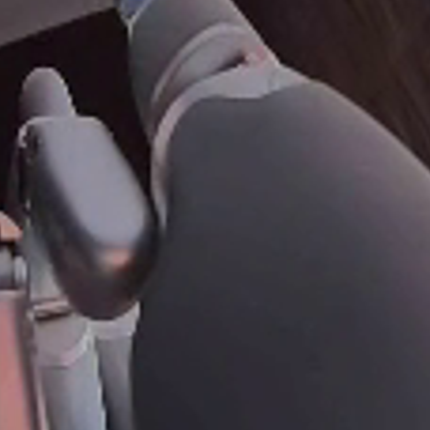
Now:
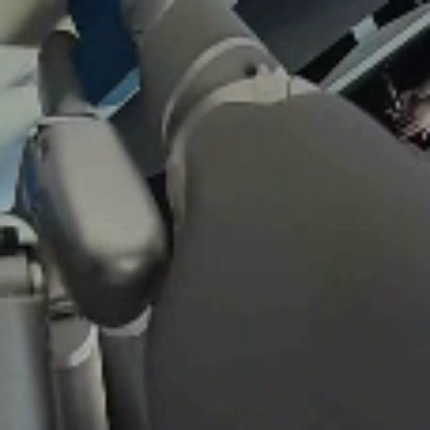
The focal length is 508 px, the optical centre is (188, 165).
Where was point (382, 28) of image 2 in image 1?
out of view
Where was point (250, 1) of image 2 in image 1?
out of view
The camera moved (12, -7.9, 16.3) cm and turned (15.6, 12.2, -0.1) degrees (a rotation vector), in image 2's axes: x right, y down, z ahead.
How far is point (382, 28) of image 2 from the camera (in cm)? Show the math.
Same point in image 1: out of view, so can't triangulate
Depth by eye ≈ 152.4 cm
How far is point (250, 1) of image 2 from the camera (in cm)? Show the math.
Same point in image 1: out of view, so can't triangulate
Depth by eye ≈ 26.4 cm
